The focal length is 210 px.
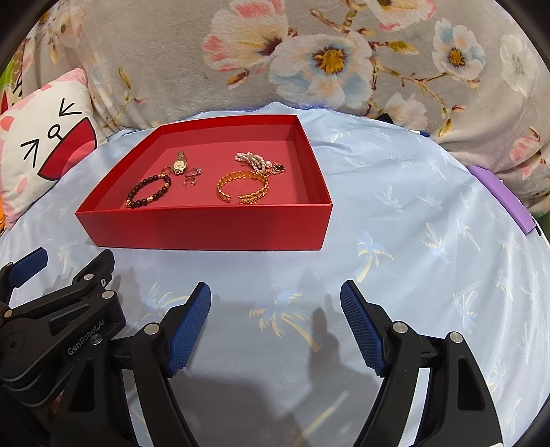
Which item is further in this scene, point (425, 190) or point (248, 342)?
point (425, 190)

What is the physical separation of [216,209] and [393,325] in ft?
0.416

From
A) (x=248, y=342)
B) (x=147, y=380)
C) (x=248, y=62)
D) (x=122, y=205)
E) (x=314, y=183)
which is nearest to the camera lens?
(x=147, y=380)

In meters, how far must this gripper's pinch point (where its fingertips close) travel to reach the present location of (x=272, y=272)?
0.036

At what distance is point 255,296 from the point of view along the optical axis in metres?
0.149

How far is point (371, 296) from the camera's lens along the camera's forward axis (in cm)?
14.7

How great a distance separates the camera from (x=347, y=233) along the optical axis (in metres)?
0.196

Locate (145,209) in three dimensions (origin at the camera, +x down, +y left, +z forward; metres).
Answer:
(-0.016, 0.101, 0.141)

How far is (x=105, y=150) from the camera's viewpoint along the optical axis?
33.3cm

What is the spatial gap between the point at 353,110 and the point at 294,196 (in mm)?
342

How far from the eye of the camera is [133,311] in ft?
0.425

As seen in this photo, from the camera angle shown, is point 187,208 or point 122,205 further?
point 122,205

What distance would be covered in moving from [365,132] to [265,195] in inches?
9.73

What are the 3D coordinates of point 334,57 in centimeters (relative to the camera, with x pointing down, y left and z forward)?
(-35.0, -11.7, 31.1)

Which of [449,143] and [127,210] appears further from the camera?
[449,143]

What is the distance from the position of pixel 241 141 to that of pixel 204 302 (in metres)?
0.303

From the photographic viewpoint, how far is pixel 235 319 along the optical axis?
0.135m

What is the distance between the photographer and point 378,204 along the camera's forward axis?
9.14 inches

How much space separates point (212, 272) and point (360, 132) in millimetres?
340

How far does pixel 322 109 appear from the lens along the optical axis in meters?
0.364

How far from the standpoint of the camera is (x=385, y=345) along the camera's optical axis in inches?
2.53

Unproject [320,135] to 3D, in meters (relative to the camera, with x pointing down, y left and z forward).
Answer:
(-0.163, -0.076, 0.332)

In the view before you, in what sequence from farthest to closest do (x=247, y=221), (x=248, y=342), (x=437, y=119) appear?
(x=437, y=119), (x=247, y=221), (x=248, y=342)

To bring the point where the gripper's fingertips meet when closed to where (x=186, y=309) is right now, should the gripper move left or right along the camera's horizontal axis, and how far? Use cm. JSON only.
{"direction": "left", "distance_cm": 4.2}

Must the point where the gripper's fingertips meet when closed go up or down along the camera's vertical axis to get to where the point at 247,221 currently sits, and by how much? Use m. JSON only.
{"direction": "up", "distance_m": 0.043}

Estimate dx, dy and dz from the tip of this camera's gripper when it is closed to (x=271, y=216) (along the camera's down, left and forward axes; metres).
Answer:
(-0.047, 0.004, 0.022)

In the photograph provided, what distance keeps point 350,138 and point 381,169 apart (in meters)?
0.086
